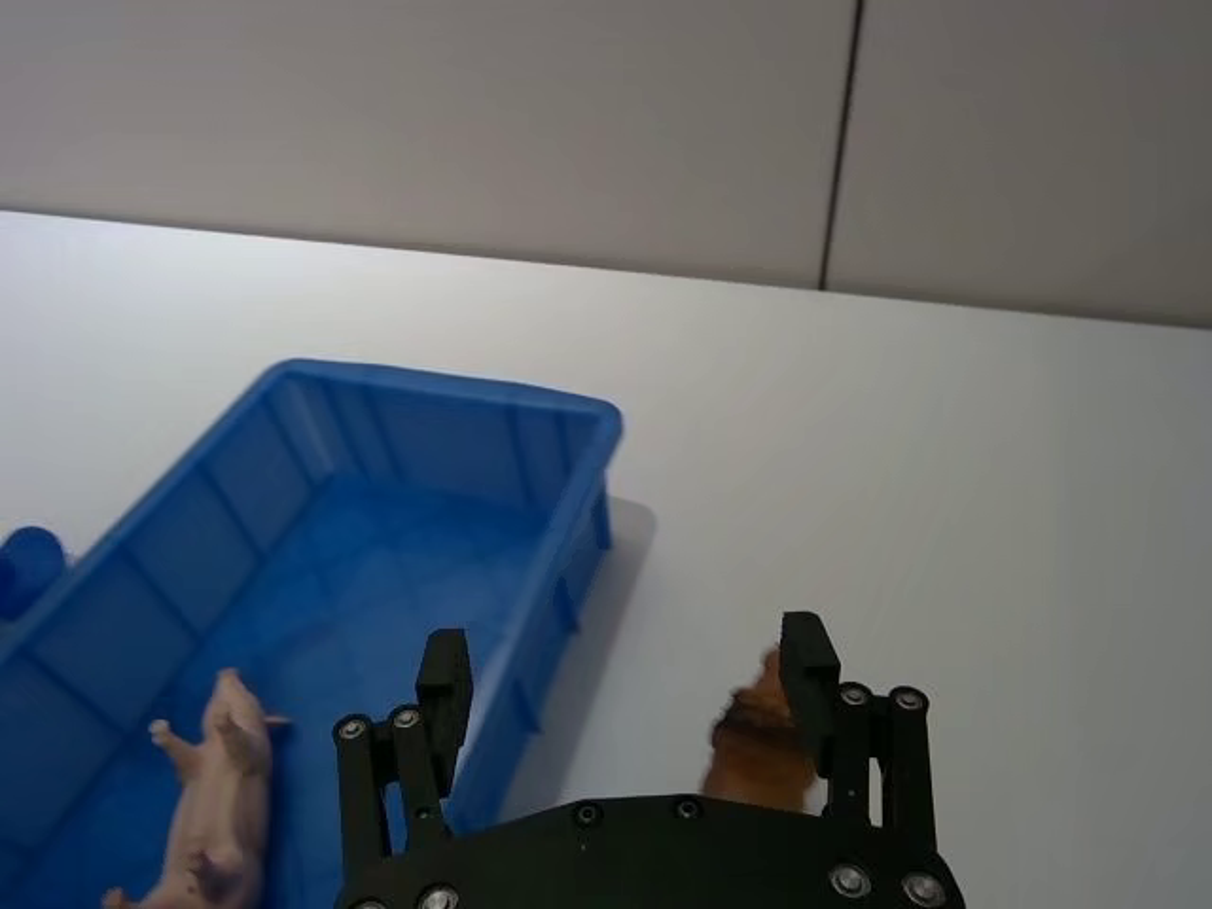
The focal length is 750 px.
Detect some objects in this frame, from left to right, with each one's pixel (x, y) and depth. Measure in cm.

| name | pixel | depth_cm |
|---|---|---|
| pink toy pig | [214, 853] | 23.2 |
| blue plastic bin | [311, 542] | 36.7 |
| brown toy animal | [760, 760] | 21.8 |

